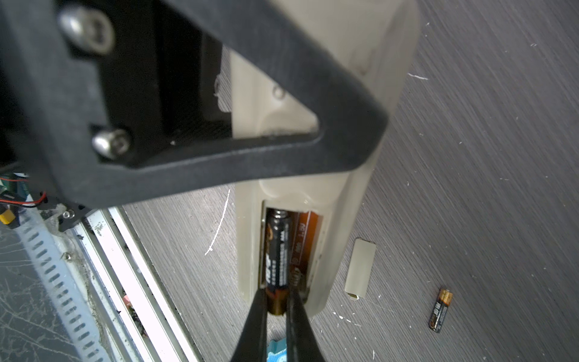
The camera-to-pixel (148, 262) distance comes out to 10.0 inches.
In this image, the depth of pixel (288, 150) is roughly 2.1 inches.
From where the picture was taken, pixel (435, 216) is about 8.8 inches away.
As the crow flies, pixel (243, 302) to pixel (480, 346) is 10.4 inches.
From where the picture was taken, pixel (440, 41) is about 8.9 inches away.
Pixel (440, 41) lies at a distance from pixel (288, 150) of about 11.3 inches.
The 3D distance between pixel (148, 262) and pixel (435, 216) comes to 13.5 inches.
